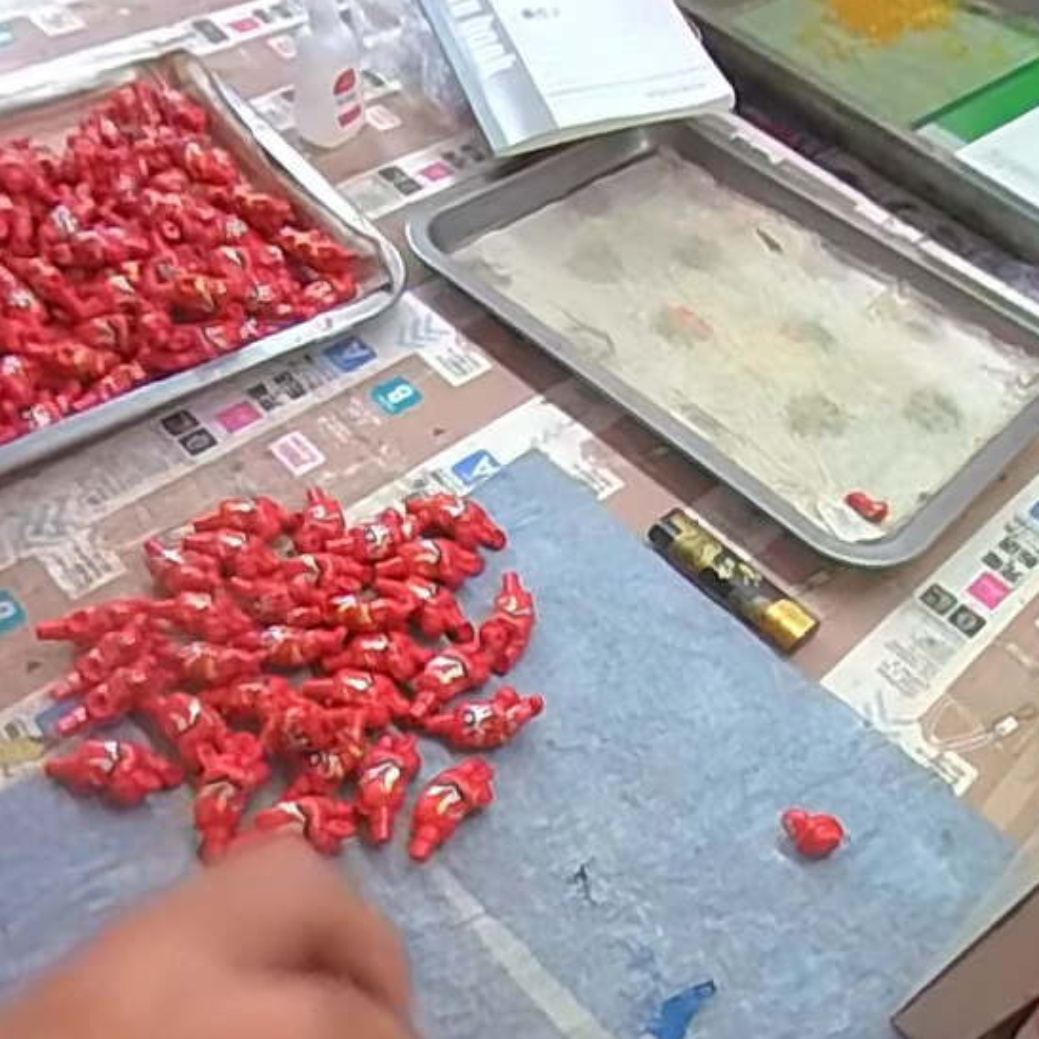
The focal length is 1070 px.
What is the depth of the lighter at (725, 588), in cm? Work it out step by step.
Endpoints: (657, 520), (808, 642)
Actual span ≈ 8.2 cm
Span in pixels = √((808 - 657)² + (642 - 520)²) = 194 px
Distance from the camera = focal length × actual span / span in pixels = 1070 × 8.2 / 194 = 45.2 cm
